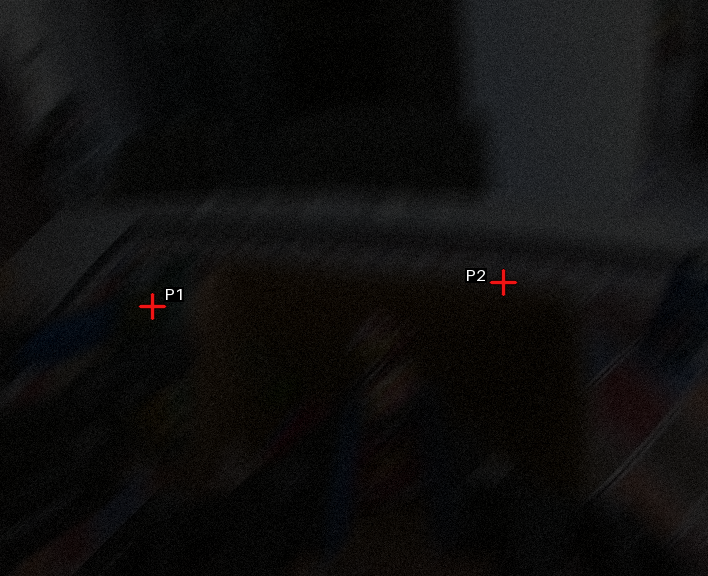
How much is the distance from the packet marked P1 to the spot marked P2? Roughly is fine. 7 inches
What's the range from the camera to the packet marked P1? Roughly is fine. 6 inches
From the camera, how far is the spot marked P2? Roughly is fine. 8 inches
